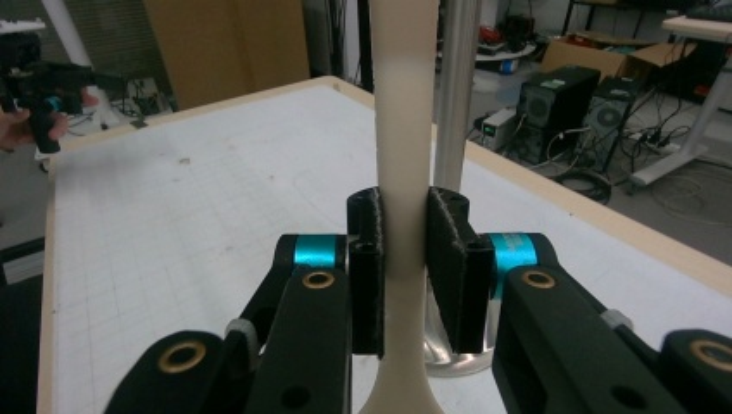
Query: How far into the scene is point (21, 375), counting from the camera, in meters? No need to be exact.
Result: 0.38 meters.
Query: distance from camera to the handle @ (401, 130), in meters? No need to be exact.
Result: 0.09 meters.
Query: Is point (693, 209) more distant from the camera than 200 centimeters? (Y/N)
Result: N.
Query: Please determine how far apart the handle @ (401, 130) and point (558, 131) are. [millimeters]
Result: 1796 millimeters.
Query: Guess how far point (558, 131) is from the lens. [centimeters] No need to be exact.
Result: 165 centimeters.
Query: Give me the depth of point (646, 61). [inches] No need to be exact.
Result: 78 inches.
